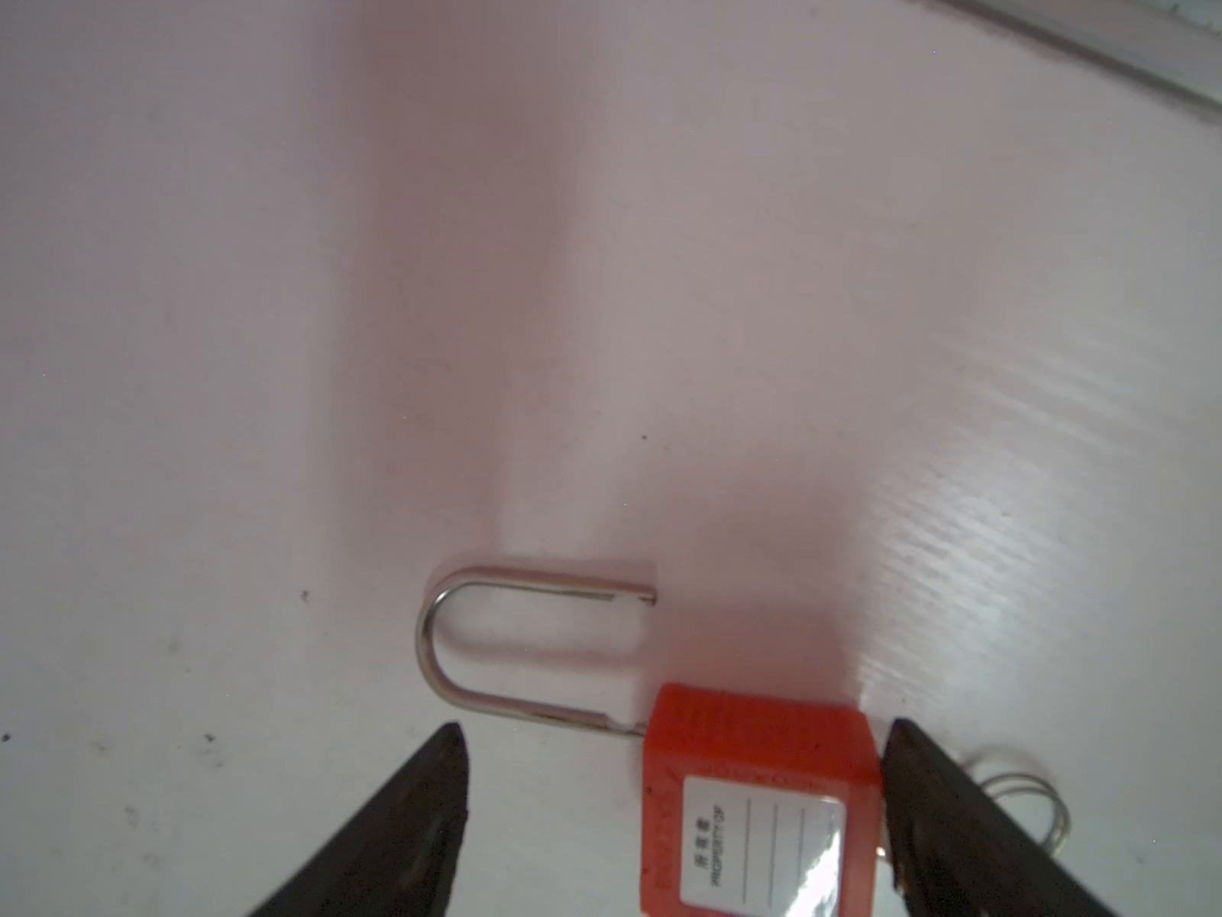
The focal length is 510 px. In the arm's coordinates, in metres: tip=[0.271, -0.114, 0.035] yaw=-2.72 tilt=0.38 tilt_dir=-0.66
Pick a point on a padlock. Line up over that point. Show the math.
Padlock: pixel (765, 788)
Where the gripper would land: (669, 721)
Offset right in the picture ~ 0.019 m
Offset up in the picture ~ -0.007 m
Picture right, in the arm's axes = (cos(yaw), sin(yaw)) = (cos(-2.72), sin(-2.72)) = (-0.912, -0.409)
Picture up, in the arm's axes = (-sin(yaw), cos(yaw)) = (0.409, -0.912)
Move = offset right * picture right + offset up * picture up = 0.019 * (-0.912, -0.409) + (-0.007) * (0.409, -0.912) = (-0.020, -0.001) m
New position = tip + move = (0.271, -0.114) + (-0.020, -0.001) = (0.251, -0.115) m
Length of the move = sqrt((-0.020)**2 + (-0.001)**2) = 0.02002 m
Lined up before moving (within 0.02 m)? 0.02002 >= 0.02, so no
